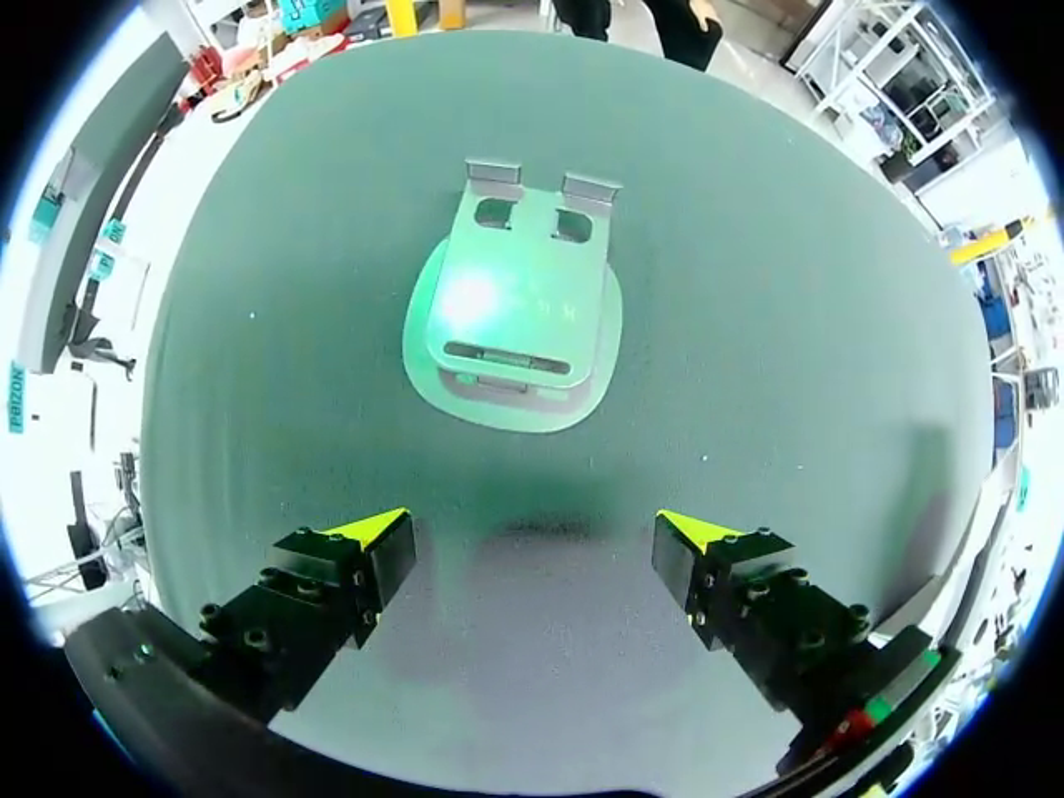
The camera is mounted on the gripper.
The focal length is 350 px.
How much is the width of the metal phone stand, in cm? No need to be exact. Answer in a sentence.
Side to side, the width of the metal phone stand is about 8 cm.

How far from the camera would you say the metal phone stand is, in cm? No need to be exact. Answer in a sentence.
Relative to the camera, the metal phone stand sits at a depth of 11 cm.

